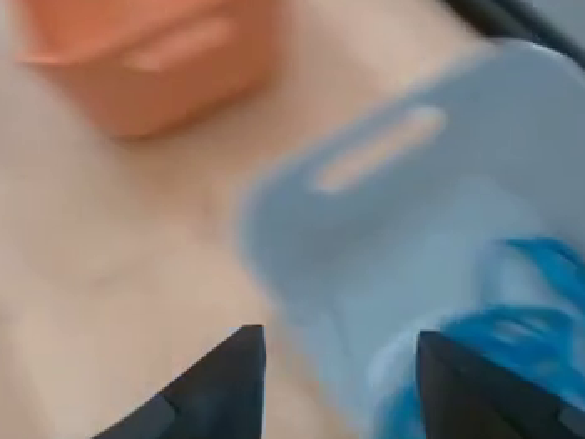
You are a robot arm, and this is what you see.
How far ahead along the tool axis is the orange basket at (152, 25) from the TCP (cm)? Answer in JSON.

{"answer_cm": 15.9}

If I want the jaws centered on the orange basket vertically in the wrist view, how far up or down do I go (cm)? Answer in JSON. Count down as positive.

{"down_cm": -6.7}

How far left/right must the TCP travel to sit in line with the orange basket (cm)? Answer in JSON. Count right as positive.

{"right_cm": -7.2}

